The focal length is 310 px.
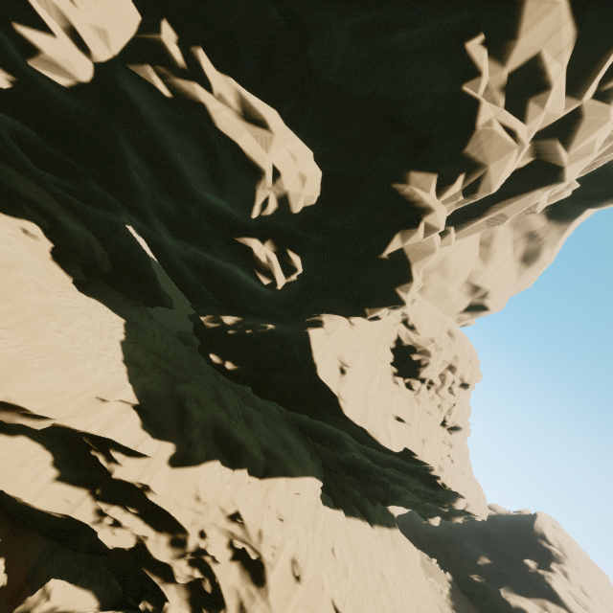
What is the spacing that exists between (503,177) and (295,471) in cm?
1731

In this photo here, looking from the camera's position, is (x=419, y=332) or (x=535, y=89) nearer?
(x=535, y=89)

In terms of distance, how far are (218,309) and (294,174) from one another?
28.5 feet

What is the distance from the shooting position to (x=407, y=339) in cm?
1869

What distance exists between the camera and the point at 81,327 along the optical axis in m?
12.0

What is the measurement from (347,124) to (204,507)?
16.1 metres

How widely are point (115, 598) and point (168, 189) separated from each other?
15645 mm

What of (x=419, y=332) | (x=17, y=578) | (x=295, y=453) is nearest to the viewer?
(x=17, y=578)

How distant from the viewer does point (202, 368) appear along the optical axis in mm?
18312

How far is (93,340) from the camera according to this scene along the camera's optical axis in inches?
479

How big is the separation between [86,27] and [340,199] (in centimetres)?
976

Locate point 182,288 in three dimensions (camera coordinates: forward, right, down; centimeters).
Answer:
(1902, -770, -110)

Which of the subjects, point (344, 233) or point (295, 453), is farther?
point (295, 453)

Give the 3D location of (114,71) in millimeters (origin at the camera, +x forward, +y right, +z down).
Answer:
(10570, -6623, -8109)

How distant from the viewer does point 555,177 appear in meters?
15.0

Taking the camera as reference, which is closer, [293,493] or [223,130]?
[223,130]

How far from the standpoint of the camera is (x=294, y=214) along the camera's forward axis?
12914 millimetres

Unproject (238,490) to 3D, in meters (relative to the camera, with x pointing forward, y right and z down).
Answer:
(12.67, -2.83, 7.62)

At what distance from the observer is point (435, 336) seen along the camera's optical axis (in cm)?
2005

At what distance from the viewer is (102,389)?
34.9 ft

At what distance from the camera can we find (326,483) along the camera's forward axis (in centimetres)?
2617

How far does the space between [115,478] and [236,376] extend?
5.13 meters

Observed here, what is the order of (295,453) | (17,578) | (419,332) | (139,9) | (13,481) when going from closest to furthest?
(13,481), (139,9), (17,578), (295,453), (419,332)
